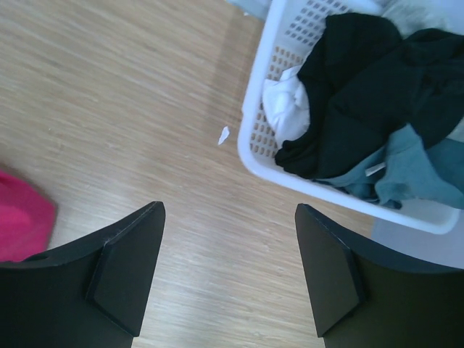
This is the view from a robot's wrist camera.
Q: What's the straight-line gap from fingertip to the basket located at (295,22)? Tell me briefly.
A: Roughly 35.5 centimetres.
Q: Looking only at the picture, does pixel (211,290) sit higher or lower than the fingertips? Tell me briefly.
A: Pixel (211,290) is lower in the picture.
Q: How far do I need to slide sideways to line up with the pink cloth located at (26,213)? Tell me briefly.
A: From here, 22.6 centimetres to the left.
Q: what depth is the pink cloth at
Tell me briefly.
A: Estimated at 31.1 centimetres.
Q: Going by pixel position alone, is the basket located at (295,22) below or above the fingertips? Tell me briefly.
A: The basket located at (295,22) appears above the fingertips in the frame.
